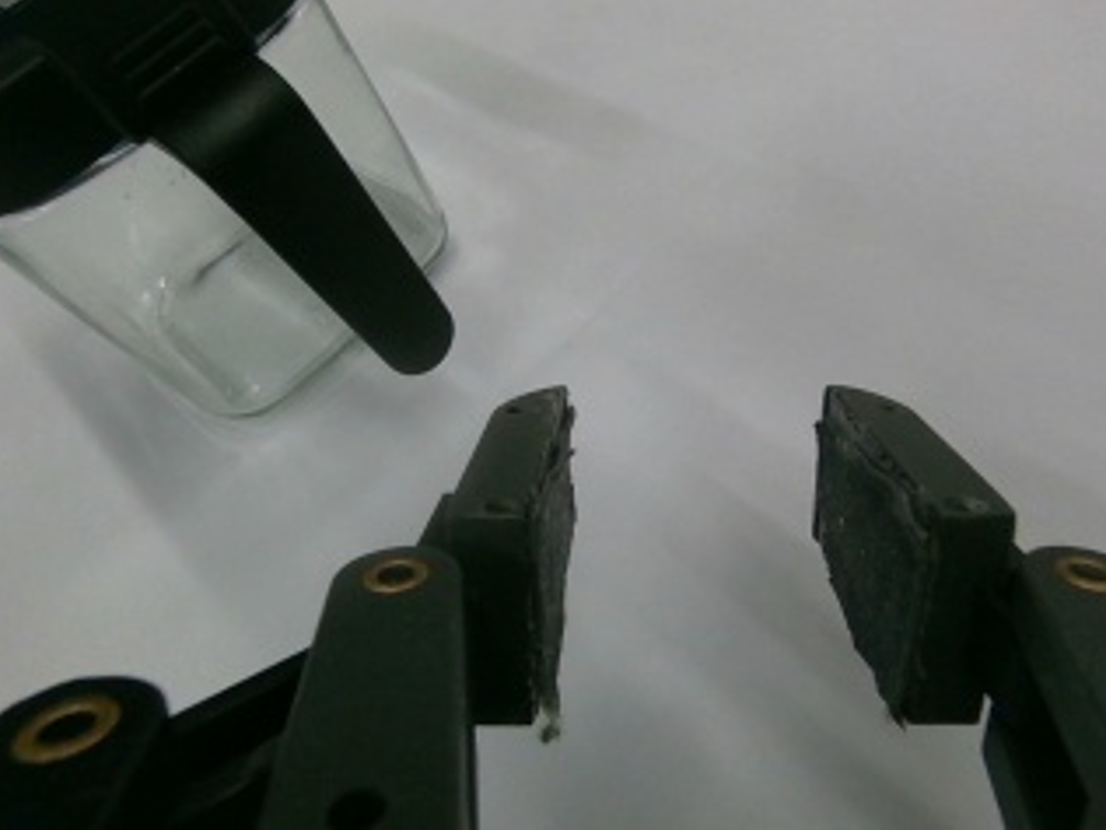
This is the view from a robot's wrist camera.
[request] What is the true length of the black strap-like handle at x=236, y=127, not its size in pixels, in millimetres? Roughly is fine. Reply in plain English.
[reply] At full length, the black strap-like handle at x=236, y=127 measures close to 55 mm.
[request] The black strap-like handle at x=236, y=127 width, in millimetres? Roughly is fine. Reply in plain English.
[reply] The span of the black strap-like handle at x=236, y=127 from edge to edge is 16 mm.
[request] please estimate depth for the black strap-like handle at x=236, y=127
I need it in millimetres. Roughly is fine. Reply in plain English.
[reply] In this image, the depth of the black strap-like handle at x=236, y=127 is roughly 103 mm.
